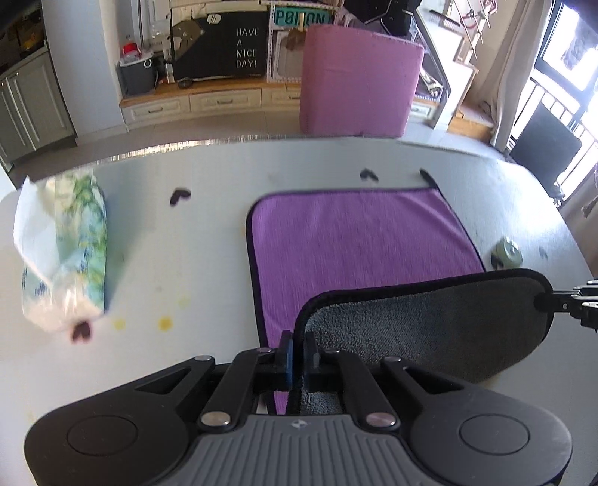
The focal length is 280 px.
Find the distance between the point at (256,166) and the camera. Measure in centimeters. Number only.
36.4

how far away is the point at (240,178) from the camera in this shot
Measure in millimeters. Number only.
349

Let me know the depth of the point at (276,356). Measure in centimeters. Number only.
10.3

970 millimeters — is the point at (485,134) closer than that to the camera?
no

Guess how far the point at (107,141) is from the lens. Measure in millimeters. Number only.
1500

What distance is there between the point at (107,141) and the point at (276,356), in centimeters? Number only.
218.2

